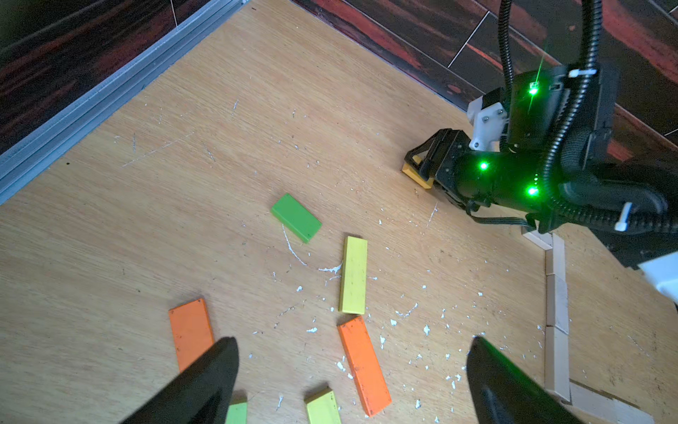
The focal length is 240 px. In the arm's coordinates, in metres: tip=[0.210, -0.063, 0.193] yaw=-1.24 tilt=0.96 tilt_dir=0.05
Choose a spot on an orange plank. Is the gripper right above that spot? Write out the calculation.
Orange plank: at (368, 377)
Spot straight below the gripper: (283, 340)
Offset right in the picture ≈ 0.092 m
Offset up in the picture ≈ -0.035 m
Picture right, in the arm's axes = (cos(yaw), sin(yaw)) = (cos(-1.24), sin(-1.24)) = (0.325, -0.946)
Picture up, in the arm's axes = (-sin(yaw), cos(yaw)) = (0.946, 0.325)
Move = offset right × picture right + offset up × picture up = 0.092 × (0.325, -0.946) + (-0.035) × (0.946, 0.325) = (-0.003, -0.098) m
Goal = tip + move = (0.210, -0.063) + (-0.003, -0.098) = (0.207, -0.161) m
Distance to move = √((-0.003)² + (-0.098)²) = 0.098 m
Lined up (within 0.02 m)? 0.098 ≥ 0.02, so no
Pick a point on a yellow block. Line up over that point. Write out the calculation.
Yellow block: at (354, 272)
Spot straight below the gripper: (283, 340)
Offset right in the picture ≈ 0.077 m
Offset up in the picture ≈ 0.070 m
Picture right, in the arm's axes = (cos(yaw), sin(yaw)) = (cos(-1.24), sin(-1.24)) = (0.325, -0.946)
Picture up, in the arm's axes = (-sin(yaw), cos(yaw)) = (0.946, 0.325)
Move = offset right × picture right + offset up × picture up = 0.077 × (0.325, -0.946) + 0.070 × (0.946, 0.325) = (0.091, -0.050) m
Goal = tip + move = (0.210, -0.063) + (0.091, -0.050) = (0.301, -0.113) m
Distance to move = √(0.091² + (-0.050)²) = 0.104 m
Lined up already (within 0.02 m)? 0.104 ≥ 0.02, so no
